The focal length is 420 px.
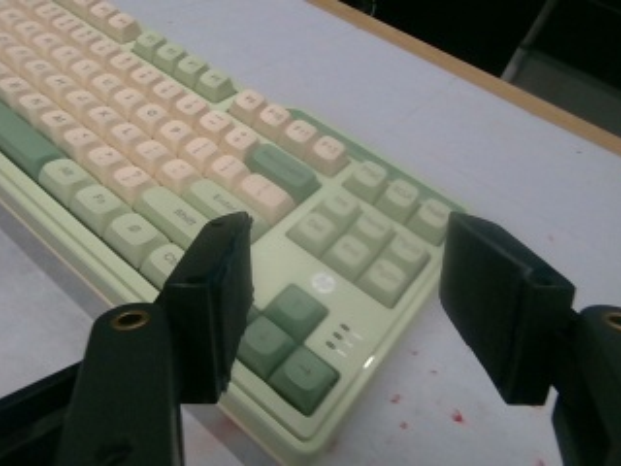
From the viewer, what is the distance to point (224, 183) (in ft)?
0.672

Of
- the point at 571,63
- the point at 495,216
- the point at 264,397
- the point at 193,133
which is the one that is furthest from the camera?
the point at 571,63

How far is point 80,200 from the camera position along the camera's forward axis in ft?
0.588

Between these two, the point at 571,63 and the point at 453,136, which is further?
the point at 571,63

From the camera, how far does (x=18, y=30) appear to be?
257 millimetres

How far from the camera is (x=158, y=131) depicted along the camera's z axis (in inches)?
8.74

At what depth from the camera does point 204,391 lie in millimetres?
76

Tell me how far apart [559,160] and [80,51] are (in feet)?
1.189

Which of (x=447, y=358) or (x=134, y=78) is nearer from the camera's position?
(x=447, y=358)

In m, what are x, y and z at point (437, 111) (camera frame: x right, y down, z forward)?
(0.109, -0.104, 0.360)

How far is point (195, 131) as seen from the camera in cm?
22.5

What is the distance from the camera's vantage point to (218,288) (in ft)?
0.243

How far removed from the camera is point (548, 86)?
146.9 centimetres

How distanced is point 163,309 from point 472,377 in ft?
0.544

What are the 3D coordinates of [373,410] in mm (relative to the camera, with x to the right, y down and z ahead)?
(26, 73, 173)

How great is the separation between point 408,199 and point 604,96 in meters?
1.571

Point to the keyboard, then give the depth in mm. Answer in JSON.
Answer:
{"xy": [195, 166], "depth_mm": 211}

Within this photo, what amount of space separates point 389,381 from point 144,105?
0.626 ft
